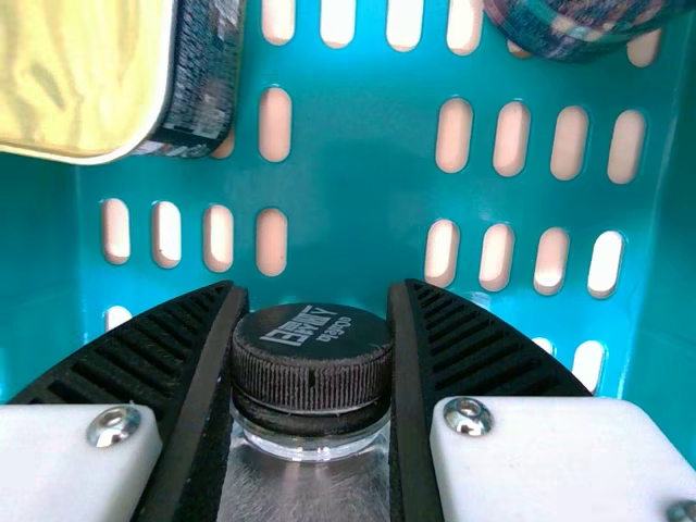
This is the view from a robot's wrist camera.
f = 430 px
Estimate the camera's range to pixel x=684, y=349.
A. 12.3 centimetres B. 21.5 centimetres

A. 12.3 centimetres

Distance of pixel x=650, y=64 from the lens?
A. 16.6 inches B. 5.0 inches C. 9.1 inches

B. 5.0 inches

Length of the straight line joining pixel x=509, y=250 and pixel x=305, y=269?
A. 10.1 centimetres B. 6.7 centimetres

B. 6.7 centimetres

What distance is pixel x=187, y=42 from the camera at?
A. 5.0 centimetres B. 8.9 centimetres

B. 8.9 centimetres

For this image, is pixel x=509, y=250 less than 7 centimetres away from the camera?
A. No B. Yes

A. No

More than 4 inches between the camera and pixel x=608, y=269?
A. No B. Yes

B. Yes

